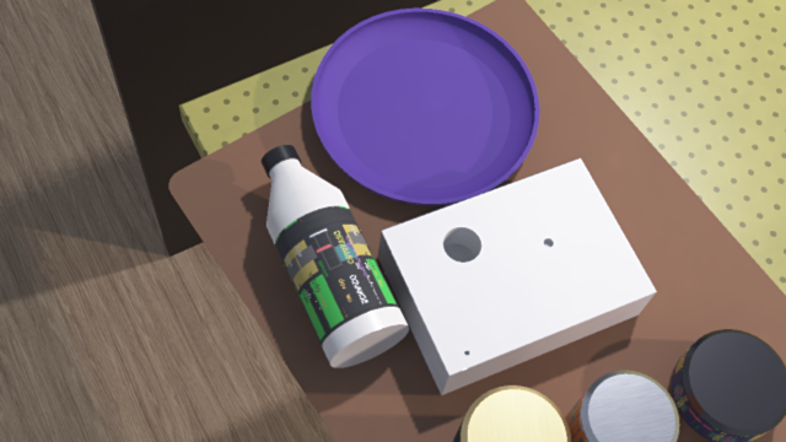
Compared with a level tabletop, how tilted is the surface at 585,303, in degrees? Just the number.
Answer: 0
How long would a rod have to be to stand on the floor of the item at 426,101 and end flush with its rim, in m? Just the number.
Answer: 0.016
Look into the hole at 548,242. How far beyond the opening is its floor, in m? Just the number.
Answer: 0.006
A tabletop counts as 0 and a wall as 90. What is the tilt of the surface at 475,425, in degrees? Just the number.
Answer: 2
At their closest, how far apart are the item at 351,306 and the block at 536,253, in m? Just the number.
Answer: 0.009
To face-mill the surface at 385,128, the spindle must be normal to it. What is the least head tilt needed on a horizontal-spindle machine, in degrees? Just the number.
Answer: 90
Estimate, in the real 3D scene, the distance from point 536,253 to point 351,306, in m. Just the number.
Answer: 0.153
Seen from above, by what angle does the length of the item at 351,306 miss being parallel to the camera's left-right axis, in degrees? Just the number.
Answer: 65
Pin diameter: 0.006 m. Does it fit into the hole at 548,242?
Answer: yes
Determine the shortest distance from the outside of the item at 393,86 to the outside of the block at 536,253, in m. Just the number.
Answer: 0.013
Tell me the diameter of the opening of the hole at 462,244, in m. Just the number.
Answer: 0.031
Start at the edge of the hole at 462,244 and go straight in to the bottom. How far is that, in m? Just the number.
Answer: 0.033
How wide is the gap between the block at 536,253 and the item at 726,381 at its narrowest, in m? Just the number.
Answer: 0.046
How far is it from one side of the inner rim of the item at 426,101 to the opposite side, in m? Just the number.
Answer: 0.190
